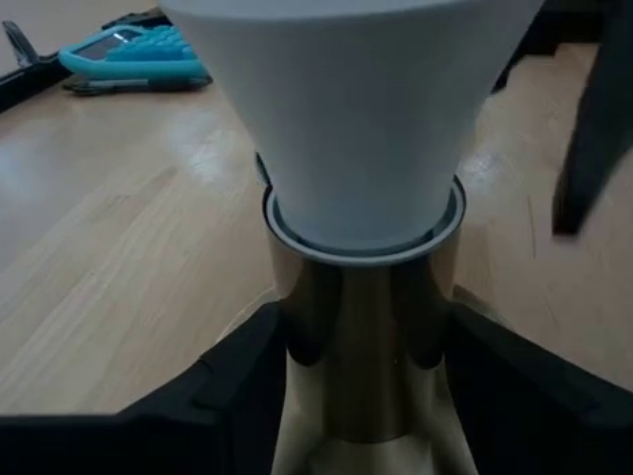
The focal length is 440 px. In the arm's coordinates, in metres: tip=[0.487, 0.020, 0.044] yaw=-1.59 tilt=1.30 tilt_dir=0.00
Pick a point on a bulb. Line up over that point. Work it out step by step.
Bulb: pixel (355, 122)
Spot straight below the gripper: (367, 423)
Offset right in the image ≈ -0.003 m
Offset up in the image ≈ -0.023 m (measured parallel to the ground, though from here the point appears above the landing spot)
Image right, in the arm's axes = (cos(yaw), sin(yaw)) = (cos(-1.59), sin(-1.59)) = (-0.019, -1.000)
Image up, in the arm's axes = (-sin(yaw), cos(yaw)) = (1.000, -0.019)
Move = offset right × image right + offset up × image up = -0.003 × (-0.019, -1.000) + (-0.023) × (1.000, -0.019) = (-0.023, 0.003) m
New position = tip + move = (0.487, 0.020) + (-0.023, 0.003) = (0.464, 0.023) m
Length of the move = √((-0.023)² + 0.003²) = 0.023 m
Lined up before the move (within 0.02 m)? 0.023 ≥ 0.02, so no
